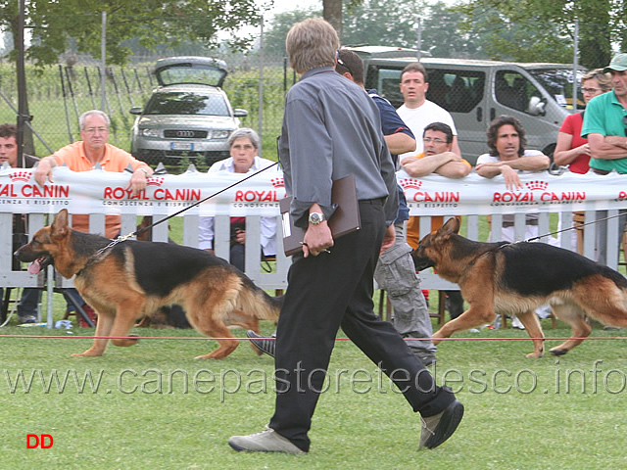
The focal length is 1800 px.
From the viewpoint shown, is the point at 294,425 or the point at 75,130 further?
the point at 75,130

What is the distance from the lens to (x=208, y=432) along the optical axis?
8.38 metres

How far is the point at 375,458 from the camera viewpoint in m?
7.68

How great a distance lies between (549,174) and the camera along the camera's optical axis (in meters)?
14.3

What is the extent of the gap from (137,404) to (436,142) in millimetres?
5697

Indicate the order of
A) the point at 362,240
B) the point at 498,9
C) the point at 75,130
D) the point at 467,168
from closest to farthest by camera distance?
1. the point at 362,240
2. the point at 467,168
3. the point at 75,130
4. the point at 498,9

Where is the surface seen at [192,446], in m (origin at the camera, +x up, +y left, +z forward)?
(-0.93, 0.53, 7.88)

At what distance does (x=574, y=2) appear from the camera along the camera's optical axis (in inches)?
1309

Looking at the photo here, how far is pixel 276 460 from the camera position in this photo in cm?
747

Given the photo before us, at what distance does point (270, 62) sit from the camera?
26906 millimetres

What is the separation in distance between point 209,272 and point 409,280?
4.93ft

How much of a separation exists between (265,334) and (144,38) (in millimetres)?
18060

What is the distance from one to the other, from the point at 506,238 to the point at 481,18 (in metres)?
25.4

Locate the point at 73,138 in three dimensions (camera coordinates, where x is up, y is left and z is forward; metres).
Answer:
(1.66, 4.12, 30.97)

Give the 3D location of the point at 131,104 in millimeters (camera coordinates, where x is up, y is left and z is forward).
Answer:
(2390, 3321, 32875)

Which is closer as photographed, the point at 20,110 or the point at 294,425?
the point at 294,425

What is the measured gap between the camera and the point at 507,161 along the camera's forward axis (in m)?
14.4

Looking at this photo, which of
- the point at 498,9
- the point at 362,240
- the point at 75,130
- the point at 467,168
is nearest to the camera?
the point at 362,240

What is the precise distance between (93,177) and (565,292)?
3768mm

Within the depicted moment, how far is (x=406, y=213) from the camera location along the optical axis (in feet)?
35.6

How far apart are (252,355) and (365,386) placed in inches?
82.6

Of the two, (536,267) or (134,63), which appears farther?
(134,63)

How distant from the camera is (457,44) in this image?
142 ft
